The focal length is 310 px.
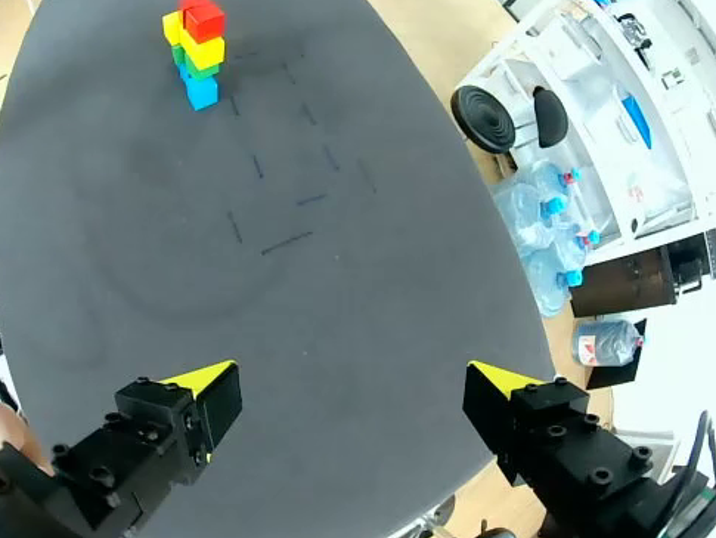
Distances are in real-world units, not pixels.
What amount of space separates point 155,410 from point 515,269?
1.442ft

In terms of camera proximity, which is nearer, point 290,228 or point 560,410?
point 560,410

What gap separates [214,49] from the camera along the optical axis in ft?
0.769

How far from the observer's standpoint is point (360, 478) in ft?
0.939

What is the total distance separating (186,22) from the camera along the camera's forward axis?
8.33 inches

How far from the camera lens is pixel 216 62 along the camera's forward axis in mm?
249

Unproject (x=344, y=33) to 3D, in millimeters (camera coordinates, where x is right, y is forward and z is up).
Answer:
(-23, 386, 367)

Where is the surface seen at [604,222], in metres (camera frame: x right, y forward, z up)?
(1.163, 1.127, 0.209)

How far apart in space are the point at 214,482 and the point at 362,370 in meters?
0.201

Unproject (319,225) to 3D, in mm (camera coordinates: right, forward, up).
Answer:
(-40, 323, 45)

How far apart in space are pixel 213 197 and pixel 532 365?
465 mm

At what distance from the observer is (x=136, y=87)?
0.273m

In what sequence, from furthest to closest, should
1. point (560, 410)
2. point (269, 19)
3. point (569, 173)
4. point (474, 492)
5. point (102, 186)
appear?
point (474, 492) → point (569, 173) → point (269, 19) → point (102, 186) → point (560, 410)

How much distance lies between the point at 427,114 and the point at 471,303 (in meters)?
0.270

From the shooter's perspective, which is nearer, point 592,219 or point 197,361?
point 197,361

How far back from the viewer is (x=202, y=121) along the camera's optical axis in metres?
0.297

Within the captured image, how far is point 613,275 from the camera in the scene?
1200mm

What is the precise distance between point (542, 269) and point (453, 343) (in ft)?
2.601

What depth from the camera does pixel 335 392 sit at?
29.8cm

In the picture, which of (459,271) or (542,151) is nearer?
(459,271)

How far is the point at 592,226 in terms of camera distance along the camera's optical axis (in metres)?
1.103

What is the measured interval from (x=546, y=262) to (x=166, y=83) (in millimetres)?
1148

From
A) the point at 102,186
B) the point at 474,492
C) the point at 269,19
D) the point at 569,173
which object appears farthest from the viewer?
the point at 474,492
